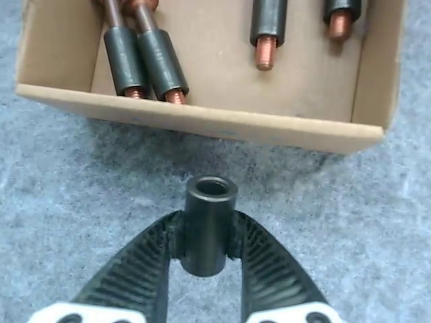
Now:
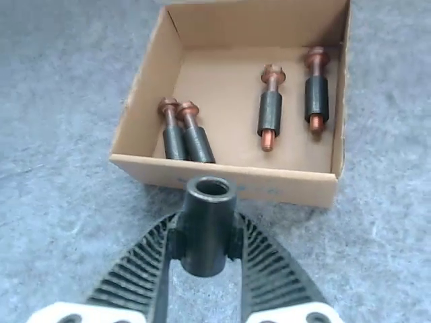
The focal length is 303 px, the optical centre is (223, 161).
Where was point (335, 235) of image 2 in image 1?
[351, 190]
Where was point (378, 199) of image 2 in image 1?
[414, 142]
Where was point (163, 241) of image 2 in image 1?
on the gripper
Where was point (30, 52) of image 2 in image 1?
out of view
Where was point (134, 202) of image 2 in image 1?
[76, 143]
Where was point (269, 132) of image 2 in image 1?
[267, 41]
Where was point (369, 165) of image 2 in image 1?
[408, 92]
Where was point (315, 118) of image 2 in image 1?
[339, 18]
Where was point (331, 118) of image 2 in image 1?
[362, 16]
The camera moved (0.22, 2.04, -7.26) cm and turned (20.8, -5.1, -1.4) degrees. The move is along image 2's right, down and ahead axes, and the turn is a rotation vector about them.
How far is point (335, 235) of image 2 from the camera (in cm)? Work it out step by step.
Match in image 1: (351, 190)
Lens distortion: small
Without the rotation = (351, 190) rotated by (-20.8, 5.1, 1.4) degrees = (399, 319)
Shift in y = 319 - 235 = 84 px
Pixels from centre = 319 - 161 = 158 px
Depth = (focal length * move down - pixels from centre * move ahead) / shift = (303 * 2.04 - 158 * (-7.26)) / 84 = (618.12 - (-1147.08)) / 84 = 1765.2 / 84 = 21.0 cm
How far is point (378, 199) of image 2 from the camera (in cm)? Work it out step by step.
Match in image 1: (414, 142)
Lens distortion: small
Without the rotation = (414, 142) rotated by (-20.8, 5.1, 1.4) degrees = (464, 263)
Shift in x = 464 - 378 = 86 px
Pixels from centre = 464 - 223 = 241 px
Depth = (focal length * move right - pixels from centre * move ahead) / shift = (303 * 0.22 - 241 * (-7.26)) / 86 = (66.66 - (-1749.66)) / 86 = 1816.32 / 86 = 21.1 cm
